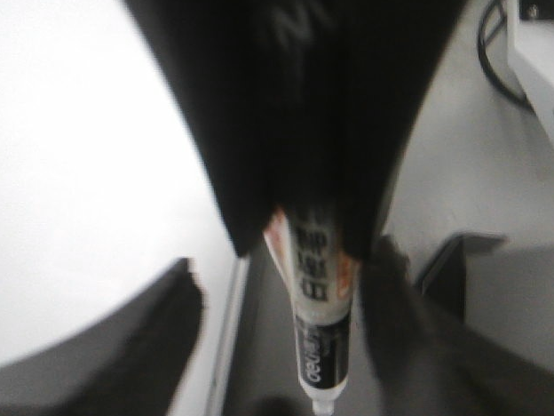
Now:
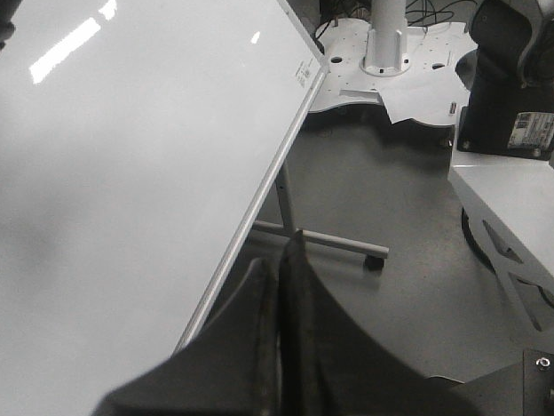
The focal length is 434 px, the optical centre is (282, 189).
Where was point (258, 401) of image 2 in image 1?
on the gripper
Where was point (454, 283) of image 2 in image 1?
[475, 126]
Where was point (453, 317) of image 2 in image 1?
[477, 163]
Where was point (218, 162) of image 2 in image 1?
hidden
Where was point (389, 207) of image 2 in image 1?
hidden
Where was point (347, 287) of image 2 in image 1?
hidden
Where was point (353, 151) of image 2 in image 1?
out of view
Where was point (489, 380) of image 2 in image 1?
[541, 259]
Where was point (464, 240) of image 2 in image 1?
[484, 74]
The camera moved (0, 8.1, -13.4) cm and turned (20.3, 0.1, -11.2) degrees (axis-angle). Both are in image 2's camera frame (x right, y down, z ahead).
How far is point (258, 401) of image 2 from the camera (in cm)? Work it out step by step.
Match in image 1: it moves with the camera, so can't triangulate
Depth by eye ≈ 5.9 cm
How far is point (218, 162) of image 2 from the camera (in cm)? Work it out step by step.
Match in image 1: hidden, so can't triangulate
Depth by eye ≈ 55.1 cm
